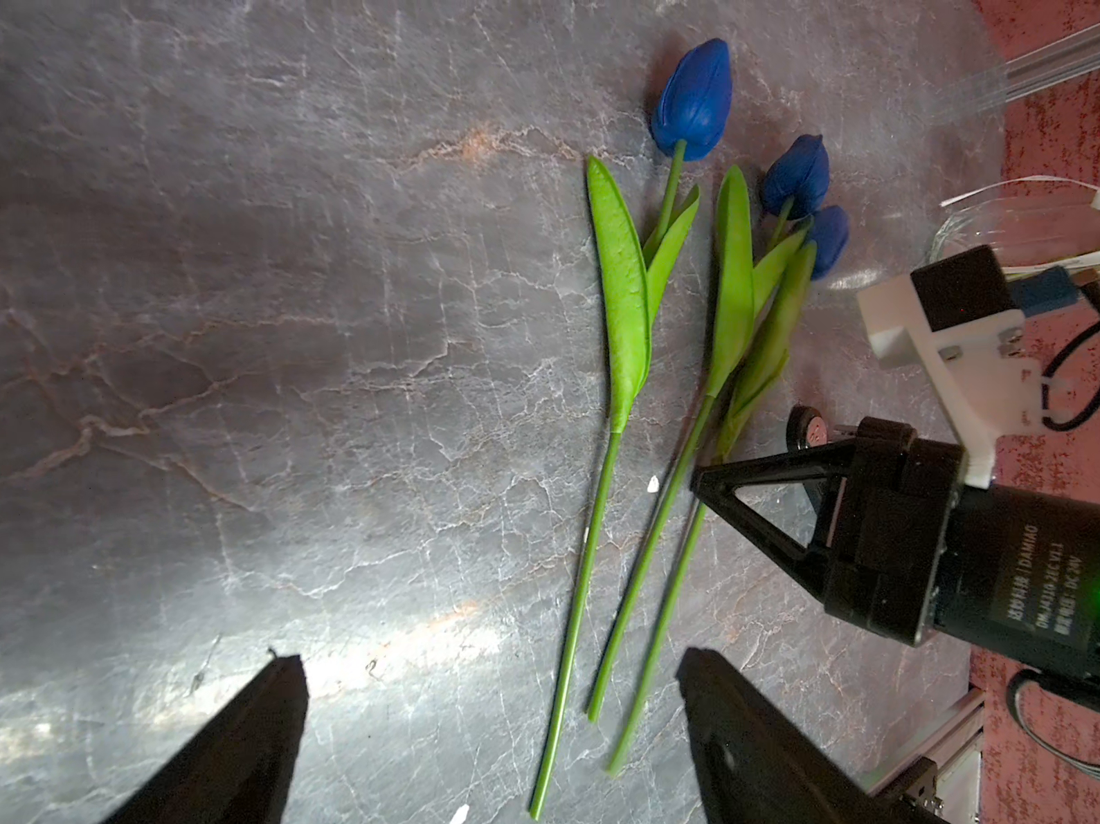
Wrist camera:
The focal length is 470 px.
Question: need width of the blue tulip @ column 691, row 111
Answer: The blue tulip @ column 691, row 111: about 1.2 in.

